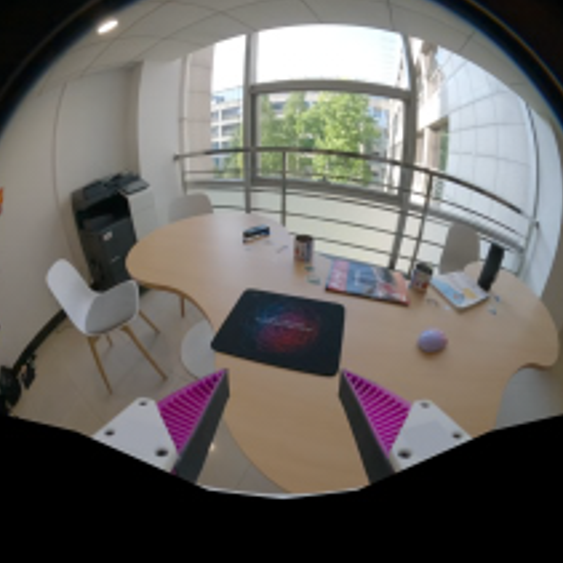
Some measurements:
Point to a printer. x=105, y=217
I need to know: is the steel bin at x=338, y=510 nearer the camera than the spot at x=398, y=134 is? This photo doesn't show any steel bin.
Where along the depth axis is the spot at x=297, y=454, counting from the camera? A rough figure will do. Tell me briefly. Estimated at 0.3m.
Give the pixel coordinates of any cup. x=302, y=249
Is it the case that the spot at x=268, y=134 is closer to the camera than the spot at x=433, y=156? No.
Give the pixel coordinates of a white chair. x=97, y=305
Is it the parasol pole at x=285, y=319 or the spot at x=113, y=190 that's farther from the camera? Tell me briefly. I can't find the parasol pole in this picture.
